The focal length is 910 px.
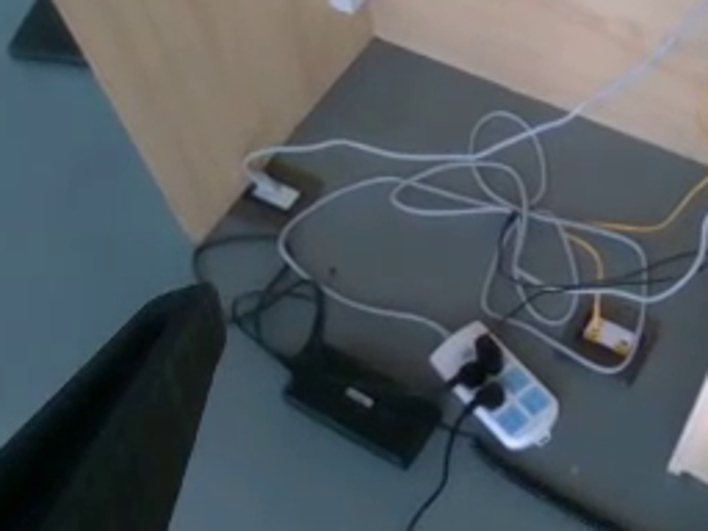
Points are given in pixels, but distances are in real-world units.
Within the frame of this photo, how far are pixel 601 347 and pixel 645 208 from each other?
0.21 meters

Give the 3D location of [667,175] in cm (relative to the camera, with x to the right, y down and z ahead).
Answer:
(42.0, -12.2, 120.1)

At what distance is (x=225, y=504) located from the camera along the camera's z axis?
3.513 ft

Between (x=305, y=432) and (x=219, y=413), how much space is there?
10.7 centimetres

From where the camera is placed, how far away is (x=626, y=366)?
1.08 m

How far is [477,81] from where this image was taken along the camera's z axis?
1.33 m

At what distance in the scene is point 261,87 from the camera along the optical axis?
4.088ft

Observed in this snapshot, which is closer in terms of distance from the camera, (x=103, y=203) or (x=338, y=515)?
(x=338, y=515)

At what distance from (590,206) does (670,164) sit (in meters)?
0.13

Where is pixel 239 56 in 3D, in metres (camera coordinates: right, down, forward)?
(-0.130, -0.251, 1.190)

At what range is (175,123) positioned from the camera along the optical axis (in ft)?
3.79

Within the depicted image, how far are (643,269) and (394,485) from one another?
1.348 feet

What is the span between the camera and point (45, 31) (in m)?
1.49

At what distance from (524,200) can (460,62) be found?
0.25 meters

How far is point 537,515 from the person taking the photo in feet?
3.31

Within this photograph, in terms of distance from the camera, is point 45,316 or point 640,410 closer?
point 640,410

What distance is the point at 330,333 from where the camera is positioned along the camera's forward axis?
3.831ft

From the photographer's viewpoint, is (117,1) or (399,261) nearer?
(117,1)

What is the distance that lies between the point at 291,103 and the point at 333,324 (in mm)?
323

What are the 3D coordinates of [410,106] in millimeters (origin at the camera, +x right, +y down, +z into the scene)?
(86, -221, 1325)

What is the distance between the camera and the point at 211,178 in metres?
1.24
